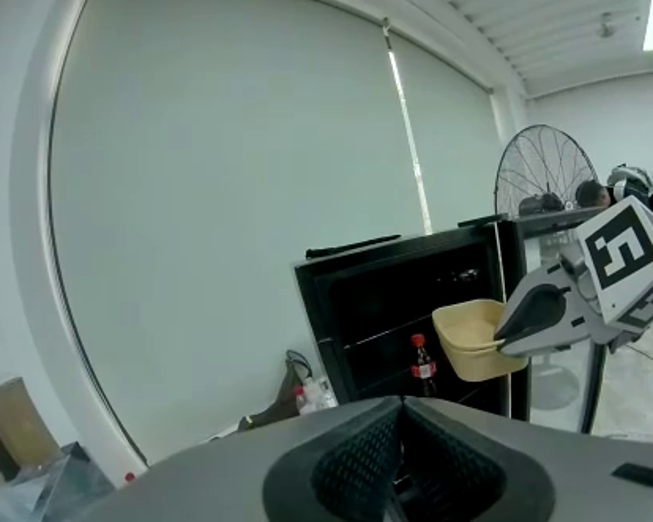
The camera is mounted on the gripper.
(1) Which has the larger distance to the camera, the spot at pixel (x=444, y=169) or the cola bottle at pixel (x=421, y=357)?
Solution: spot at pixel (x=444, y=169)
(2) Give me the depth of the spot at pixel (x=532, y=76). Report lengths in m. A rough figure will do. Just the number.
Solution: 2.12
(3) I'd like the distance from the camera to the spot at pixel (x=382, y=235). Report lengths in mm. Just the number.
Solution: 1311
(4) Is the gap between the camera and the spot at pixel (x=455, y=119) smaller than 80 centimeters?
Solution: nope
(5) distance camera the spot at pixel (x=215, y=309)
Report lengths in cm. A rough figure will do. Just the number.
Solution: 93
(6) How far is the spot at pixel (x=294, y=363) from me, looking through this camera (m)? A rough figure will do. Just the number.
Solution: 1.01
